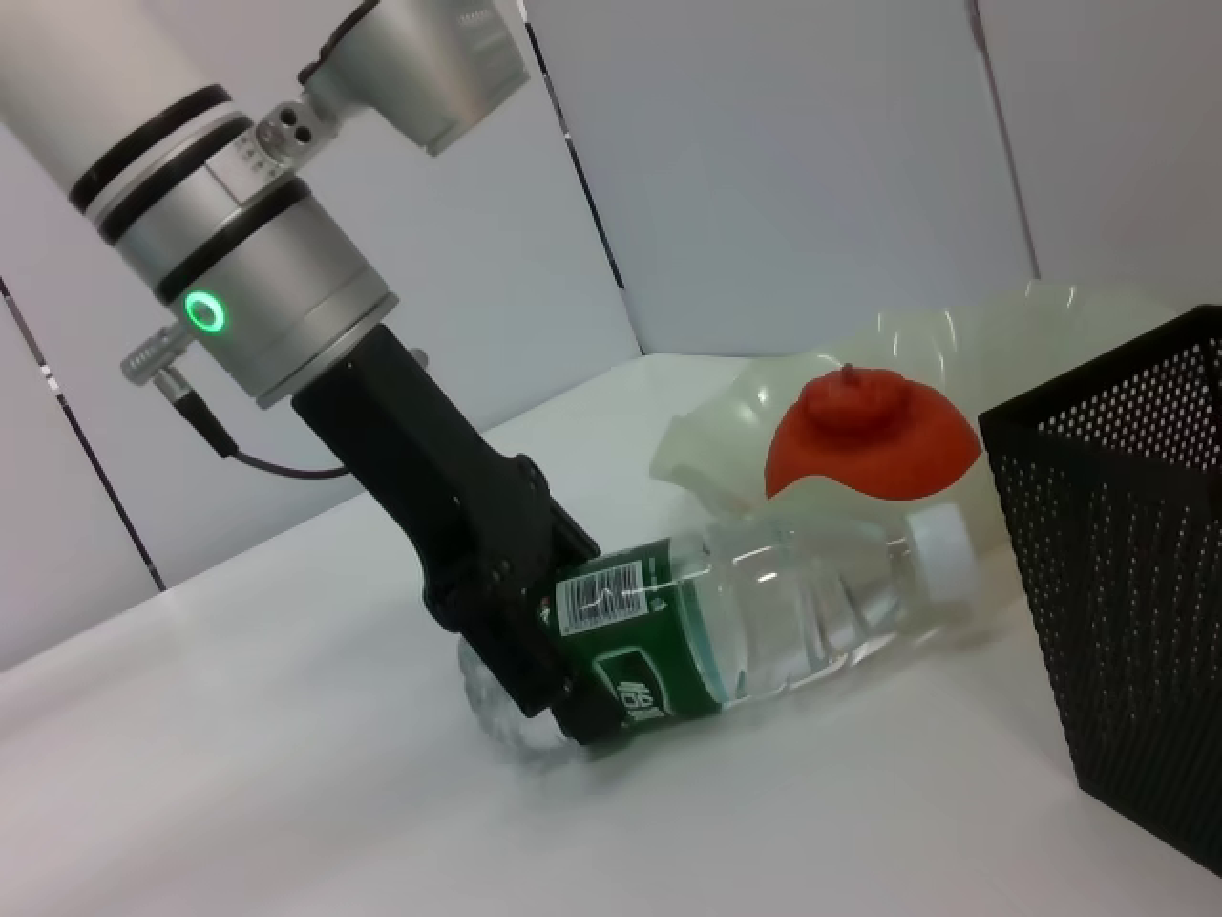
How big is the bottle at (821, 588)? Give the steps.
Physical span ≈ 13.4 cm
Opposite edges: (570, 660), (970, 547)
Apparent span = √((970 − 570)² + (660 − 547)²) = 416 px
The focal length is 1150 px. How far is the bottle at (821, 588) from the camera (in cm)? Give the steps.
Depth = focal length × physical span ÷ apparent span = 1150 × 13.4 ÷ 416 = 37.0 cm
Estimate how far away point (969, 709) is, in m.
0.360
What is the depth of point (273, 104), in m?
0.787
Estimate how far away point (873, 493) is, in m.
0.438
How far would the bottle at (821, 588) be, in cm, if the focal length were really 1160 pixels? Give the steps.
Depth = focal length × physical span ÷ apparent span = 1160 × 13.4 ÷ 416 = 37.4 cm
